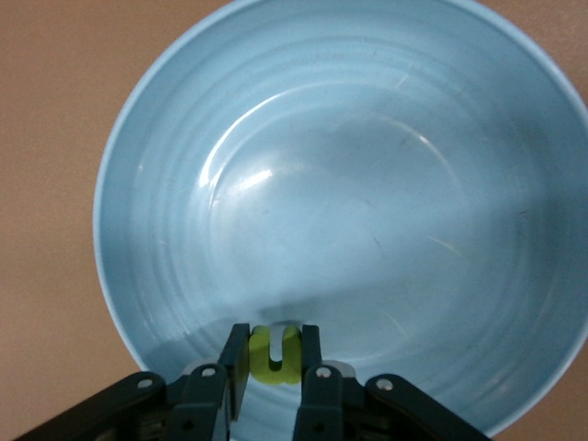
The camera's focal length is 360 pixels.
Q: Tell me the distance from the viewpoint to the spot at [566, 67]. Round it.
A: Somewhere near 0.14 m.
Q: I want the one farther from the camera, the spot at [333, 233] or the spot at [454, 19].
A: the spot at [333, 233]
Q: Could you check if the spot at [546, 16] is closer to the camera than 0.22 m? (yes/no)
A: yes
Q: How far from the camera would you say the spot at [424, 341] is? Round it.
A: Around 0.16 m.
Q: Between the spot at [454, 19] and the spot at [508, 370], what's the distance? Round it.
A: My estimate is 0.14 m.
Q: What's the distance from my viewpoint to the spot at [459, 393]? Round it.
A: 0.15 m.
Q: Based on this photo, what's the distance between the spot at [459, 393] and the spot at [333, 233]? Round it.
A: Around 0.09 m.
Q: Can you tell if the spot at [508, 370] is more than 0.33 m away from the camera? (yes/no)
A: no
